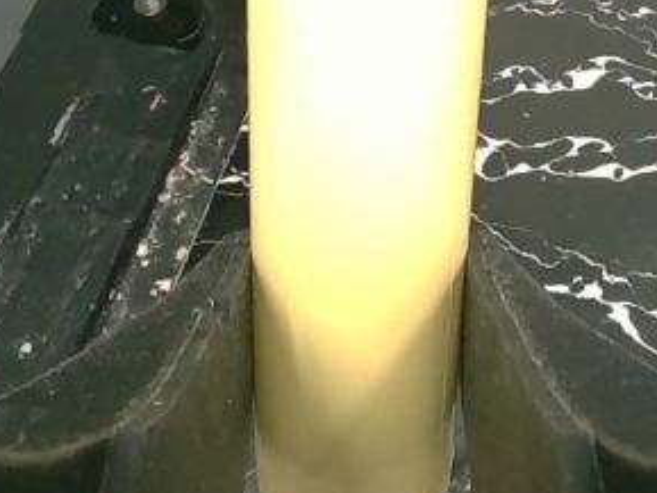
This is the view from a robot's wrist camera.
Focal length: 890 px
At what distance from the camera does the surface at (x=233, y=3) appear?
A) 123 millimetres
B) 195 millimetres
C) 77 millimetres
B
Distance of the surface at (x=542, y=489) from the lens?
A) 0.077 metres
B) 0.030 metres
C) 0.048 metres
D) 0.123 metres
A
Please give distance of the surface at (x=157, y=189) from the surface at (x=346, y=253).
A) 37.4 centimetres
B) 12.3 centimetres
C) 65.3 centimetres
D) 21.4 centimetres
A
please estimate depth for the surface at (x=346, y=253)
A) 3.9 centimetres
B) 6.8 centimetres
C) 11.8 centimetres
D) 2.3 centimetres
C
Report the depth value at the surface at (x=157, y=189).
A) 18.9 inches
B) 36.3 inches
A
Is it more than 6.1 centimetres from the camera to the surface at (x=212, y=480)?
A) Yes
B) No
A
